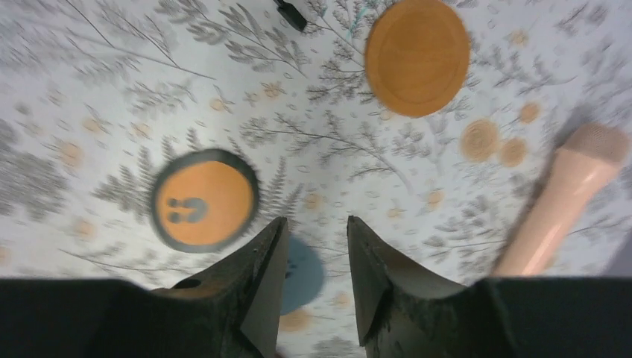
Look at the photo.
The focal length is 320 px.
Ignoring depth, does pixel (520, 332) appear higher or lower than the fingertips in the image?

In the image, pixel (520, 332) appears lower than the fingertips.

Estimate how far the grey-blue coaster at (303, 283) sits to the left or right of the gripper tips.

Just about 0.014 m left.

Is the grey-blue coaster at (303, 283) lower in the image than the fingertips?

Yep.

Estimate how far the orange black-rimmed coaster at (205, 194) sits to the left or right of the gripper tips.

Just about 0.089 m left.

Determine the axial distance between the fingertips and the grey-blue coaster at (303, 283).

0.038 m more.

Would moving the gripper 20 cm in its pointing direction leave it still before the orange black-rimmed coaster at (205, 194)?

nope

